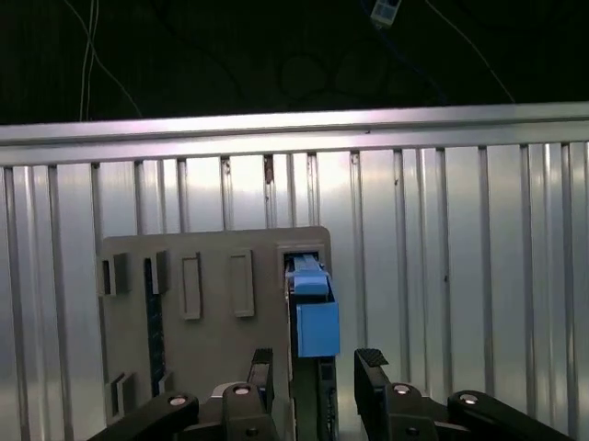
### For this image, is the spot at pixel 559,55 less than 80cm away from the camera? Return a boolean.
False

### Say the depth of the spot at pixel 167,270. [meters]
I'd say 0.326m.

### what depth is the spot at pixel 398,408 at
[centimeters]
I'd say 10.5cm.

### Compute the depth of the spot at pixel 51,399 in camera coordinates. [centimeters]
About 34.0cm.

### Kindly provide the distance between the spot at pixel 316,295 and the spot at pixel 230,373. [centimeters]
Best guess: 19.4cm.

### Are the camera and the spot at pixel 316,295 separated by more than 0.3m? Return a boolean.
False

